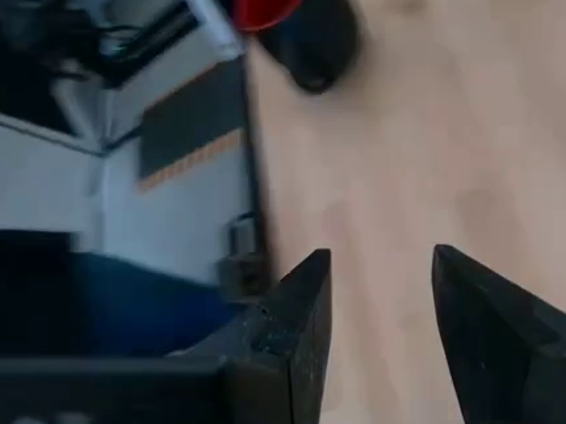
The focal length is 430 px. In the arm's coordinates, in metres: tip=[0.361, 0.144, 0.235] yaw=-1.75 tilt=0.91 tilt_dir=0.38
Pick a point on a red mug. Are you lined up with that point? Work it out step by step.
Red mug: at (297, 21)
Going straight down, the gripper lands at: (554, 327)
Offset right in the picture ~ -0.148 m
Offset up in the picture ~ 0.259 m
Picture right, in the arm's axes = (cos(yaw), sin(yaw)) = (cos(-1.75), sin(-1.75)) = (-0.178, -0.984)
Picture up, in the arm's axes = (-sin(yaw), cos(yaw)) = (0.984, -0.178)
Move = offset right * picture right + offset up * picture up = -0.148 * (-0.178, -0.984) + 0.259 * (0.984, -0.178) = (0.281, 0.100) m
Goal = tip + move = (0.361, 0.144) + (0.281, 0.100) = (0.642, 0.244) m
Distance to move = sqrt(0.281**2 + 0.100**2) = 0.298 m
Lined up (within 0.02 m)? 0.298 >= 0.02, so no
